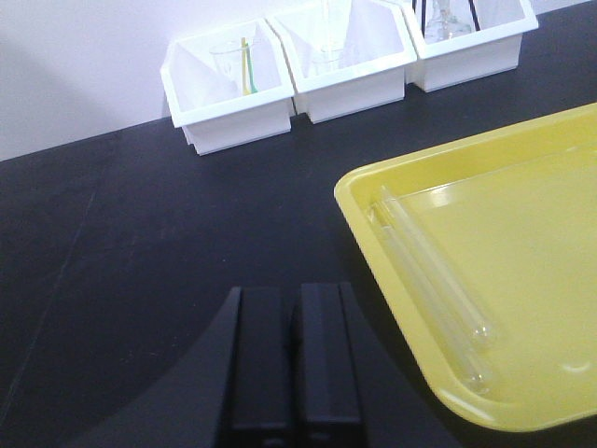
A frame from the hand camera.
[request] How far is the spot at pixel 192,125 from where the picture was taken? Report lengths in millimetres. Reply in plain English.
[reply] In this image, the depth of the spot at pixel 192,125 is roughly 580 millimetres.
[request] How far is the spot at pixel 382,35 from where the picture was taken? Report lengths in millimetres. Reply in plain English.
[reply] In this image, the depth of the spot at pixel 382,35 is roughly 632 millimetres.
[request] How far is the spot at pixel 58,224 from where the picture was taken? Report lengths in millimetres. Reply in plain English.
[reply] In this image, the depth of the spot at pixel 58,224 is roughly 531 millimetres.
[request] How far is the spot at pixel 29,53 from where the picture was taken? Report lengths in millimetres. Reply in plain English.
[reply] In this image, the depth of the spot at pixel 29,53 is roughly 707 millimetres.
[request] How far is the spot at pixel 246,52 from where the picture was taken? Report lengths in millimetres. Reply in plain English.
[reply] In this image, the depth of the spot at pixel 246,52 is roughly 639 millimetres.
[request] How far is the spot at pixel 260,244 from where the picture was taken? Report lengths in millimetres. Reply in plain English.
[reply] In this image, the depth of the spot at pixel 260,244 is roughly 412 millimetres.
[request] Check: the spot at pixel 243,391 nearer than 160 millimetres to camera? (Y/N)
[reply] Y
